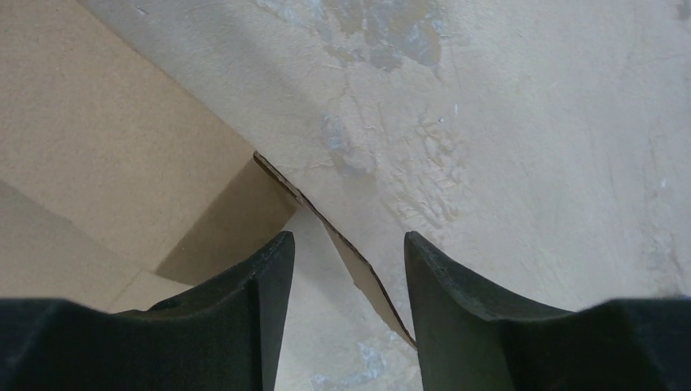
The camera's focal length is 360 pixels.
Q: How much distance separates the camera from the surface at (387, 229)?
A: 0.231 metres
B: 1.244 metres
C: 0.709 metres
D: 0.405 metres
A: A
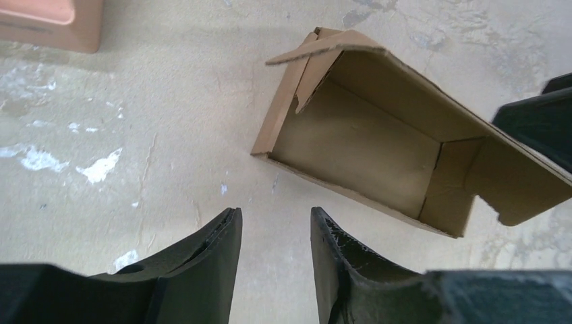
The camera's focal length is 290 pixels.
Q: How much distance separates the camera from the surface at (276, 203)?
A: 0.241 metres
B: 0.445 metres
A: A
